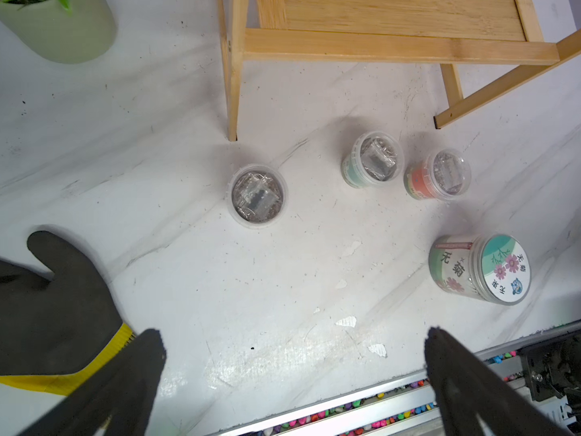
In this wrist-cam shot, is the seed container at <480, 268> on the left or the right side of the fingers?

right

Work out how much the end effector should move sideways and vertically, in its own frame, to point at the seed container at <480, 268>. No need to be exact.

right: 222 millimetres; down: 139 millimetres

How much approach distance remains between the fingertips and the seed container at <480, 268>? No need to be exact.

192 millimetres

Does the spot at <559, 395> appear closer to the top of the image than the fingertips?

no

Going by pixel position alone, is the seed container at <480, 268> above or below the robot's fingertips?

above

